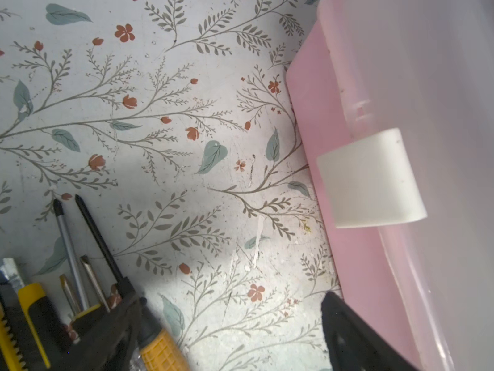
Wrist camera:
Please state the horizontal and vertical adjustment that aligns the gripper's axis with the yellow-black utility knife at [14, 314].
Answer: left: 13 cm / down: 4 cm
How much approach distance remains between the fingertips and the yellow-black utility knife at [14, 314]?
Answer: 2 cm
